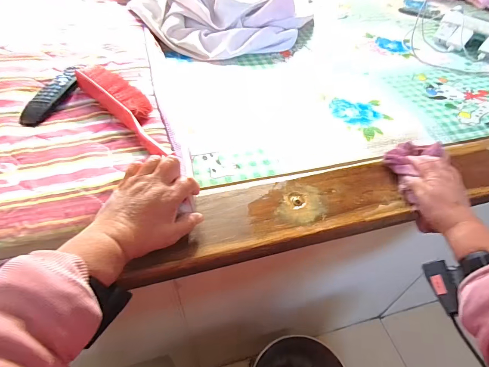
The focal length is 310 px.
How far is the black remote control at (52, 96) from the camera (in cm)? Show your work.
Edges: (20, 124), (78, 68)
True size across the view: about 15.0 cm
Apparent size = sqrt((78 - 20)^2 + (124 - 68)^2) = 81 px
Depth = focal length * true size / apparent size = 310 * 15.0 / 81 = 57.4 cm
